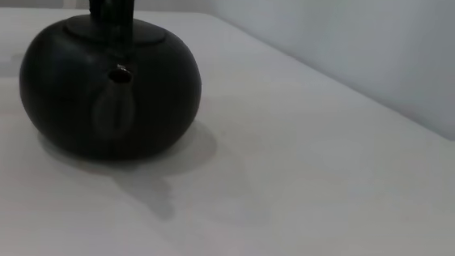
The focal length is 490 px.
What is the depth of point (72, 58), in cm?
32.2
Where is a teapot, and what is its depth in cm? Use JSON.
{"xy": [110, 81], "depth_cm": 26.7}
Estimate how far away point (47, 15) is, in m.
0.719
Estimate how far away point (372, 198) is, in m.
0.361
